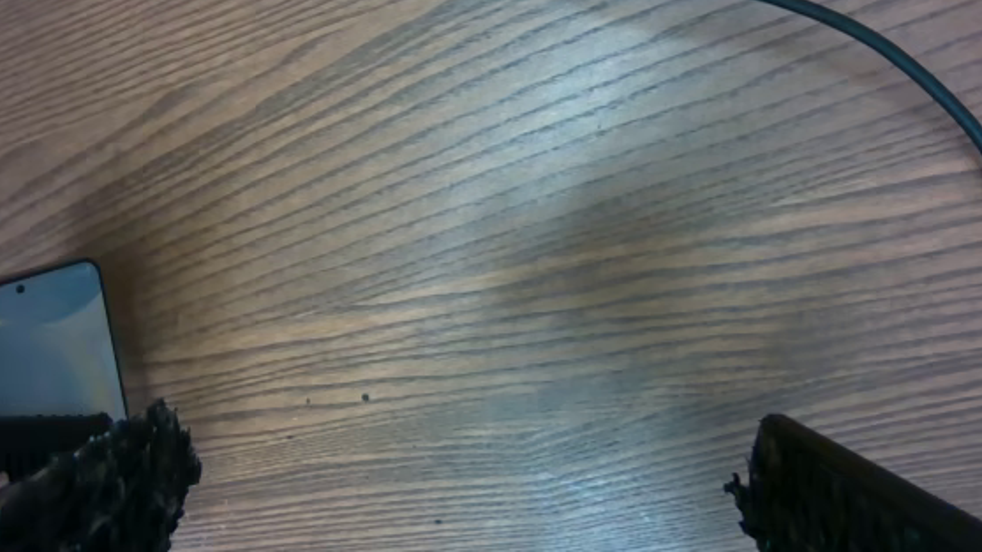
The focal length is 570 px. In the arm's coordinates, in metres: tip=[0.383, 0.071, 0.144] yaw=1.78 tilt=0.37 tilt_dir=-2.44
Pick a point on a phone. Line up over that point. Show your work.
Phone: pixel (25, 364)
Going straight down, the gripper lands at: (543, 279)
Offset right in the picture ≈ -0.227 m
Offset up in the picture ≈ -0.041 m
Picture right, in the arm's axes = (cos(yaw), sin(yaw)) = (cos(1.78), sin(1.78)) = (-0.208, 0.978)
Picture up, in the arm's axes = (-sin(yaw), cos(yaw)) = (-0.978, -0.208)
Move = offset right × picture right + offset up × picture up = -0.227 × (-0.208, 0.978) + (-0.041) × (-0.978, -0.208) = (0.087, -0.213) m
Goal = tip + move = (0.383, 0.071) + (0.087, -0.213) = (0.470, -0.142) m
Length of the move = √(0.087² + (-0.213)²) = 0.230 m
Lined up already (within 0.02 m)? 0.230 ≥ 0.02, so no
